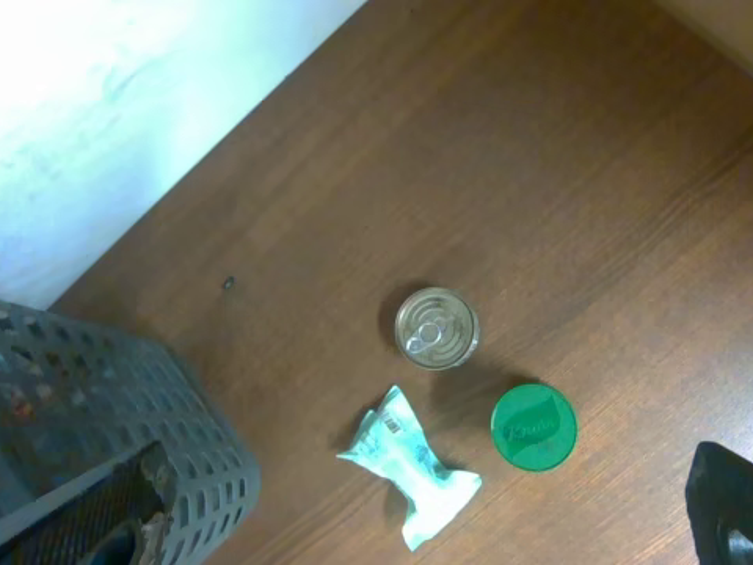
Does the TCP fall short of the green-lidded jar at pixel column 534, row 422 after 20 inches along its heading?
Nope.

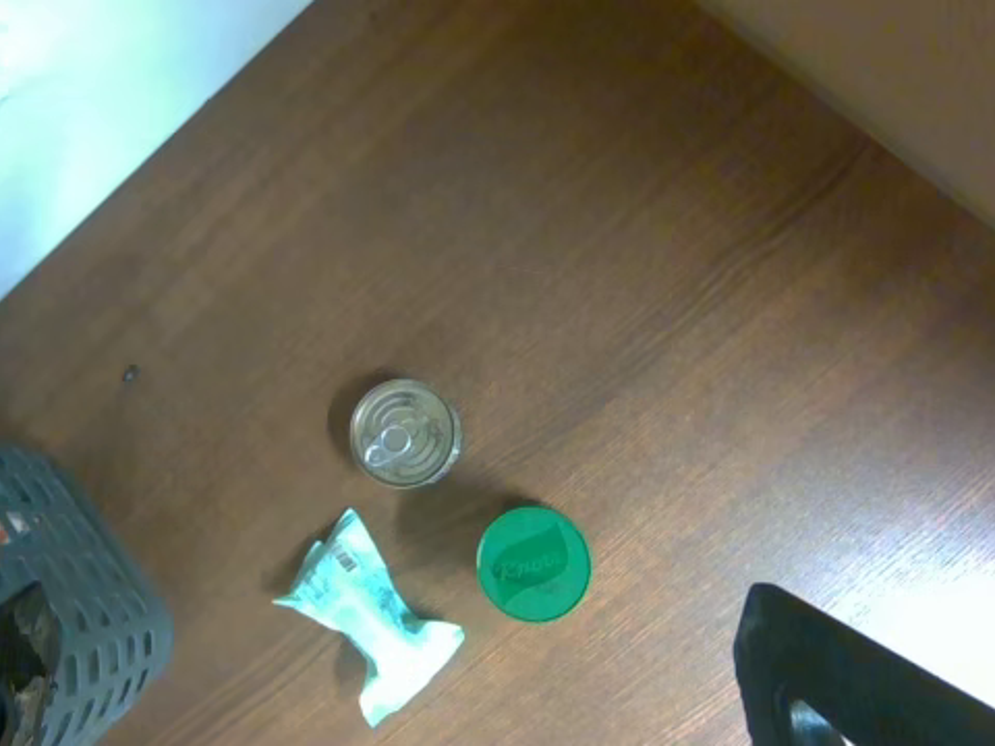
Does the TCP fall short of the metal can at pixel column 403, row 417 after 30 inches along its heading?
Nope.

